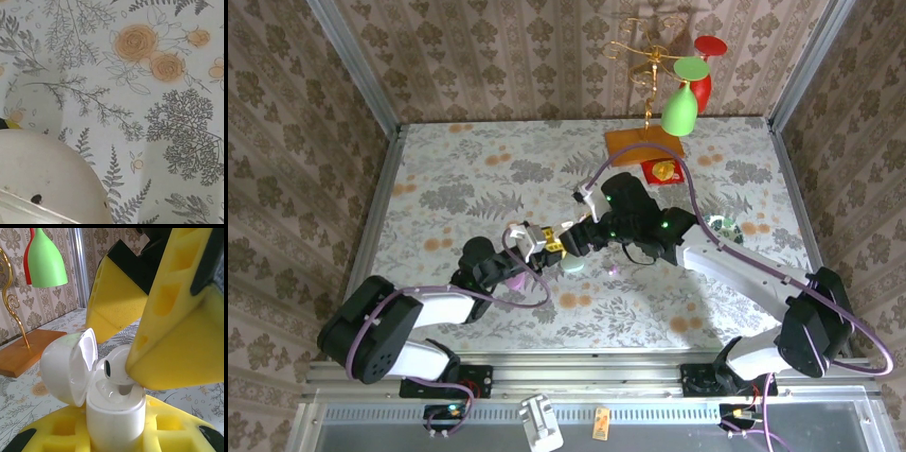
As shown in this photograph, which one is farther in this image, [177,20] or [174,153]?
[177,20]

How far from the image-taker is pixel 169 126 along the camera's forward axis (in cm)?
30.9

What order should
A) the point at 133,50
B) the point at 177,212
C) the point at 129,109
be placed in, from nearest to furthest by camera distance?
the point at 177,212
the point at 129,109
the point at 133,50

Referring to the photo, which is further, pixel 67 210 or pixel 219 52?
pixel 219 52

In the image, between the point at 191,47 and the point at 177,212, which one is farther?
the point at 191,47

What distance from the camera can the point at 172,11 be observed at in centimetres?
35.5

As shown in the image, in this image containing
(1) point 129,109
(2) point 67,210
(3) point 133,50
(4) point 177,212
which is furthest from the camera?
(3) point 133,50

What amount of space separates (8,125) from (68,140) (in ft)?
0.69

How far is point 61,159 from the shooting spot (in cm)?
8.6

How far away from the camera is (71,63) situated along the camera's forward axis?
0.36m

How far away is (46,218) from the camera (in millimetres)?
94

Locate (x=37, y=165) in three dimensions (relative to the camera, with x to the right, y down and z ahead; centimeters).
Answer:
(-1.7, 1.2, 8.4)

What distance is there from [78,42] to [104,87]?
0.196 feet

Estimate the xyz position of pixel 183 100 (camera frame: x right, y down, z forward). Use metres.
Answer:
(0.060, -0.010, 0.315)

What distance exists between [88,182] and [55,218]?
1.4 cm

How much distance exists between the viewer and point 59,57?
0.37m

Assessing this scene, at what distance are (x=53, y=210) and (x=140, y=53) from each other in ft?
0.91

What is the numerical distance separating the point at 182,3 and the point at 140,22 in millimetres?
43

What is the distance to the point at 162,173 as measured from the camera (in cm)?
29.4

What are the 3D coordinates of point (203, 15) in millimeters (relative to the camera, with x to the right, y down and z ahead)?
(84, -89, 345)

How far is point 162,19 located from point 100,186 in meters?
0.29

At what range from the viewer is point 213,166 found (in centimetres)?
28.6

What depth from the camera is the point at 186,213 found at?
0.910 ft
